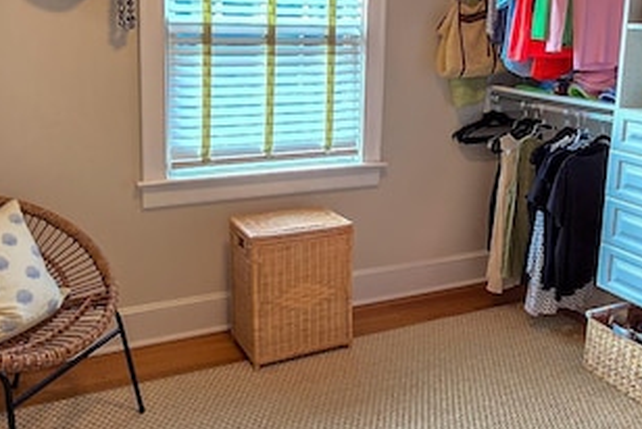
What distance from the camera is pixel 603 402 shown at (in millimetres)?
2461

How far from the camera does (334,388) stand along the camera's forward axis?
8.20 ft

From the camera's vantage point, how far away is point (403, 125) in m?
3.04

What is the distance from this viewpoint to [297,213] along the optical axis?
2.76 metres

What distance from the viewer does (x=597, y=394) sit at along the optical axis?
251 centimetres

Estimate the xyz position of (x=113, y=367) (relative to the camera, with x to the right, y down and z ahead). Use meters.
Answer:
(-0.83, 0.59, 2.58)

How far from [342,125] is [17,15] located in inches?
57.2

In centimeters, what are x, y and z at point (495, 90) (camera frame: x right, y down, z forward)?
(89, -65, 316)

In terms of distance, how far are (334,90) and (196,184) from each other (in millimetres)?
765

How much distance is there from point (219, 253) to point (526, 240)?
1.46 m

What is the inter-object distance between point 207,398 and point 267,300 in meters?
0.42

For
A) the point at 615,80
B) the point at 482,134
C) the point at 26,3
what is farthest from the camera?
the point at 482,134

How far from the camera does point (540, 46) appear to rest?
8.86ft

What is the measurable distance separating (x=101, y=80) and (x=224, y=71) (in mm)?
500

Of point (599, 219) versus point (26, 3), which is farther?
point (599, 219)

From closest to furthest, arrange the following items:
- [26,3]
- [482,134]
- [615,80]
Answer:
[26,3], [615,80], [482,134]

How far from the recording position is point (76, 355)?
1.95 meters

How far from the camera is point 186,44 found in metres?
2.48

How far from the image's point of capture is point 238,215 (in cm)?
275

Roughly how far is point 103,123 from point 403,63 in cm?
141

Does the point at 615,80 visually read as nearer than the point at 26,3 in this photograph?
No

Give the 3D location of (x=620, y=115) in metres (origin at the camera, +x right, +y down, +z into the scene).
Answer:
(1.22, -0.41, 2.55)
